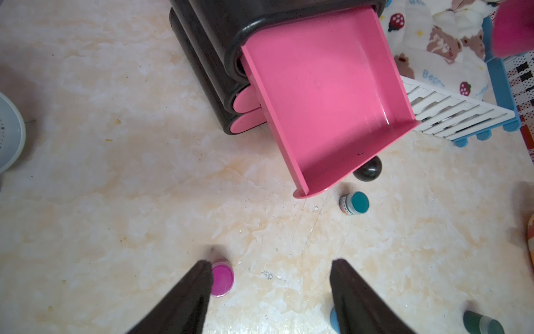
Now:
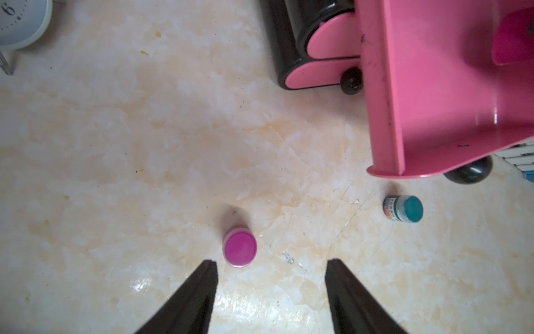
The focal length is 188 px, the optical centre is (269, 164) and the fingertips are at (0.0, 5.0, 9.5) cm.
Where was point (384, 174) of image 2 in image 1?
[301, 196]
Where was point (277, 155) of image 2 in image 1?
[239, 190]
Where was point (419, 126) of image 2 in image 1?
[325, 147]
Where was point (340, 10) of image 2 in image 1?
[245, 85]
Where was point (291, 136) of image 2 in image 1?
[248, 171]
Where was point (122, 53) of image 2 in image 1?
[90, 146]
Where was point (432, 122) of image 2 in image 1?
[336, 142]
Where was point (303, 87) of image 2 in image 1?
[248, 129]
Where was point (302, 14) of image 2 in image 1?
[222, 88]
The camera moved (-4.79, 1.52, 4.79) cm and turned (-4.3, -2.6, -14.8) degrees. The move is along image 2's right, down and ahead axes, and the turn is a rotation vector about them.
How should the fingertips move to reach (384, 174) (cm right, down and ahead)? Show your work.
Match in image 1: (301, 196)
Lens distortion: small
Corrected for the turn = (301, 196) rotated by (4.3, 2.6, 14.8) degrees = (302, 190)
Shift in x = 302 − 384 = -82 px
Pixels from centre = 302 − 269 = 33 px
Depth = (focal length × move right − pixels from centre × move ahead) ÷ shift = (188 × (-4.79) − 33 × 4.79) ÷ (-82) = (-900.52 − 158.07) ÷ (-82) = -1058.59 ÷ (-82) = 12.9 cm
Right of the camera = (x − centre x) × depth ÷ focal length = (384 − 269) × 12.9 ÷ 188 = 7.9 cm
Down from the camera = (y − centre y) × depth ÷ focal length = (174 − 164) × 12.9 ÷ 188 = 0.7 cm
Offset = (right, down, depth) − fingertips = (7.9, 0.7, 12.9) − (0.0, 5.0, 9.5) = (7.9, -4.3, 3.4) cm
Between the fingers? no
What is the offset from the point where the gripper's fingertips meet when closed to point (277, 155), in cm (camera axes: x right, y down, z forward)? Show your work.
Match in image 1: (239, 190)
Lens distortion: small
Corrected for the turn = (239, 190) rotated by (4.3, 2.6, 14.8) degrees = (244, 168)
Shift in x = 244 − 277 = -33 px
Pixels from centre = 244 − 269 = -25 px
Depth = (focal length × move right − pixels from centre × move ahead) ÷ shift = (188 × (-4.79) − (-25) × 4.79) ÷ (-33) = (-900.52 − (-119.75)) ÷ (-33) = -780.77 ÷ (-33) = 23.7 cm
Right of the camera = (x − centre x) × depth ÷ focal length = (277 − 269) × 23.7 ÷ 188 = 1.0 cm
Down from the camera = (y − centre y) × depth ÷ focal length = (155 − 164) × 23.7 ÷ 188 = -1.1 cm
Offset = (right, down, depth) − fingertips = (1.0, -1.1, 23.7) − (0.0, 5.0, 9.5) = (1.0, -6.1, 14.2) cm
Between the fingers? no
